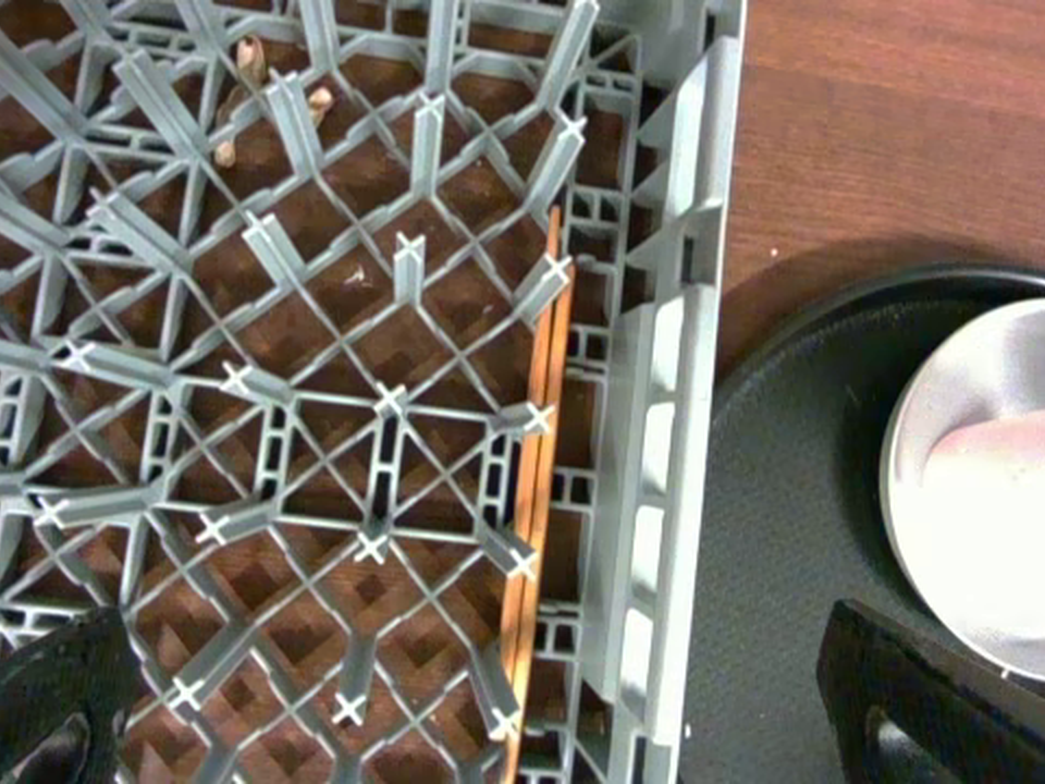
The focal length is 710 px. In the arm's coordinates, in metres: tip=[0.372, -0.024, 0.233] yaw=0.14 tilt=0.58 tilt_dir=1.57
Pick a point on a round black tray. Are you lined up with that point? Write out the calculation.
Round black tray: at (795, 547)
Spot straight below the gripper: (430, 524)
Gap right in the picture ≈ 0.181 m
Gap up in the picture ≈ -0.012 m
Picture right, in the arm's axes = (cos(yaw), sin(yaw)) = (cos(0.14), sin(0.14)) = (0.990, 0.140)
Picture up, in the arm's axes = (-sin(yaw), cos(yaw)) = (-0.140, 0.990)
Move = gap right × picture right + gap up × picture up = 0.181 × (0.990, 0.140) + (-0.012) × (-0.140, 0.990) = (0.181, 0.013) m
Goal = tip + move = (0.372, -0.024) + (0.181, 0.013) = (0.553, -0.011) m
Length of the move = √(0.181² + 0.013²) = 0.181 m
Lined up (within 0.02 m)? 0.181 ≥ 0.02, so no
